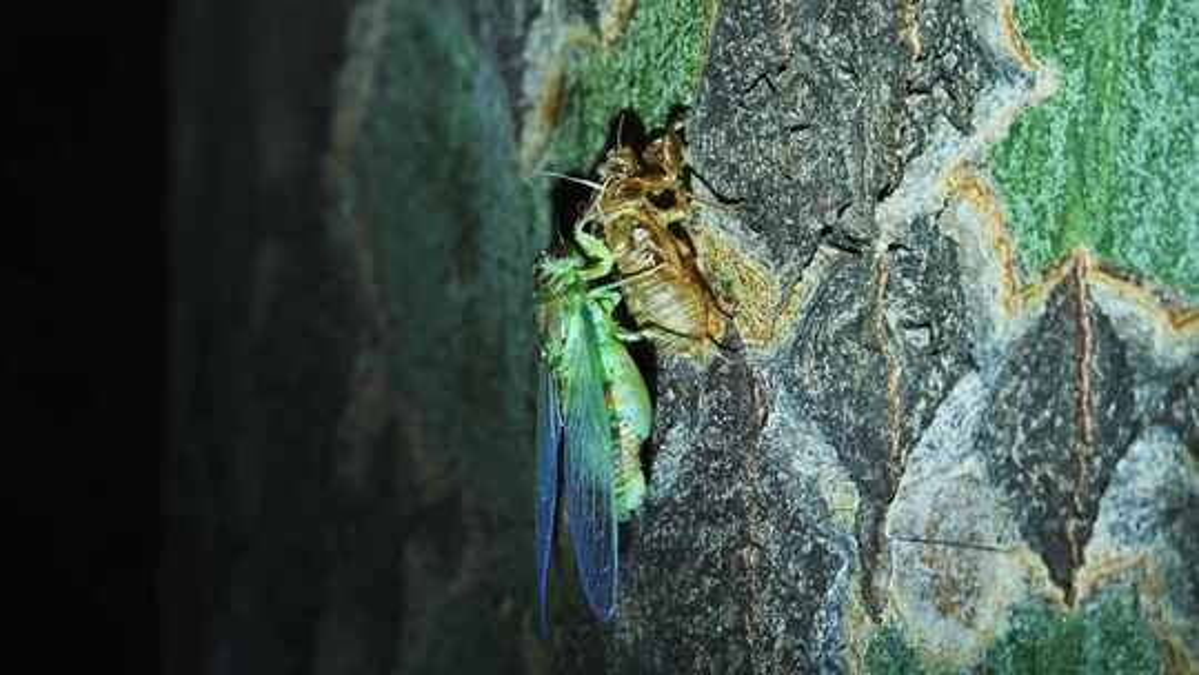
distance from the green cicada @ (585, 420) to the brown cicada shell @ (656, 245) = 3.4 centimeters
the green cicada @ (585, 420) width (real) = 1.5 centimeters
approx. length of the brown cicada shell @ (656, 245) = 2.6 centimeters
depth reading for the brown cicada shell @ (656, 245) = 21.3 centimeters
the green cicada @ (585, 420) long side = 5.2 centimeters
